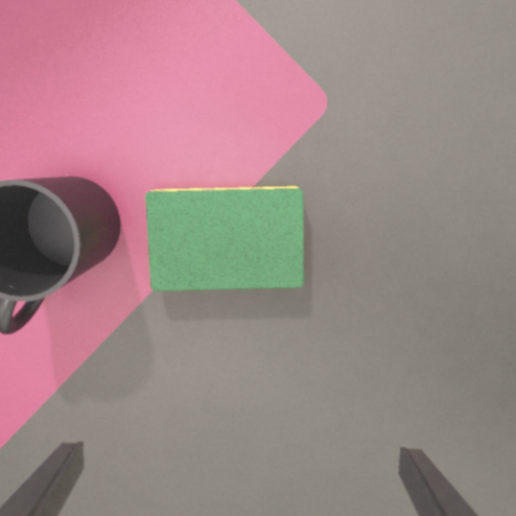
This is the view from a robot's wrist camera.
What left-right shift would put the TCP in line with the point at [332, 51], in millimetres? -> Right: 61 millimetres.
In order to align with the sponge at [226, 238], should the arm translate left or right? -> Left.
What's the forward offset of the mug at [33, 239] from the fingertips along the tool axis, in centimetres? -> 19.9 centimetres.
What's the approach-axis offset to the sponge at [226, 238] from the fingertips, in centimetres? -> 17.6 centimetres.
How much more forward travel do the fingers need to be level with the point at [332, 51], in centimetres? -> 20.3 centimetres.
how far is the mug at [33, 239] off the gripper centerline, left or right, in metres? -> Left: 0.156 metres.
